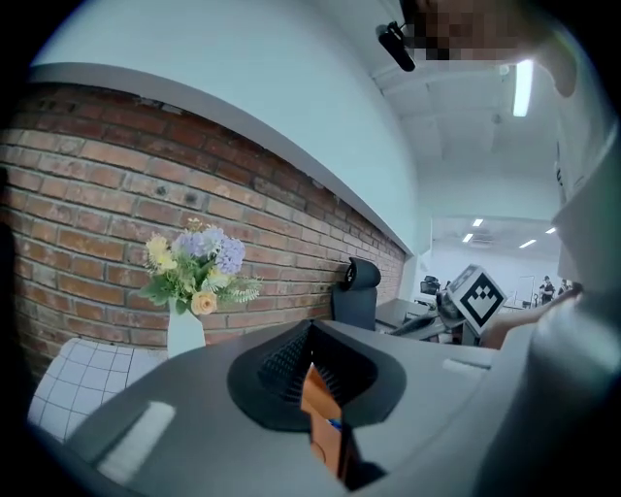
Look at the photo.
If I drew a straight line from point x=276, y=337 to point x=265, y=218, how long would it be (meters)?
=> approximately 0.45 m
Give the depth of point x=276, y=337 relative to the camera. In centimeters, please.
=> approximately 8 cm
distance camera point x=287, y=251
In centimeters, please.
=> approximately 56 cm
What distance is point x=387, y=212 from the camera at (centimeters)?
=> approximately 92 cm
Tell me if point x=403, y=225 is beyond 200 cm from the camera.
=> nope
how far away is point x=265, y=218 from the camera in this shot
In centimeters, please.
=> approximately 48 cm
